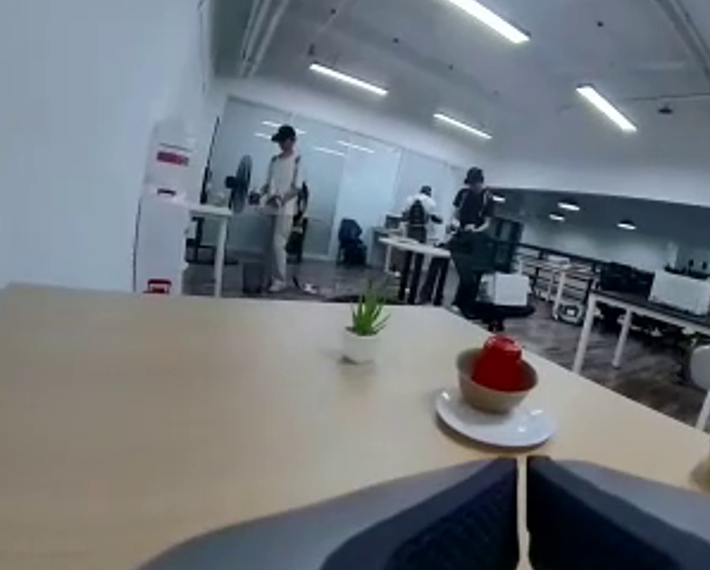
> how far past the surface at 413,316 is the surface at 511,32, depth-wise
5.5 feet
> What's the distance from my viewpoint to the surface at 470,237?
10.5 feet
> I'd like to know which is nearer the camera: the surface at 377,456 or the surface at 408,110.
the surface at 377,456
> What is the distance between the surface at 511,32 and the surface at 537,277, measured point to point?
12.9 feet
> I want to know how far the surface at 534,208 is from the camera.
17.8 feet
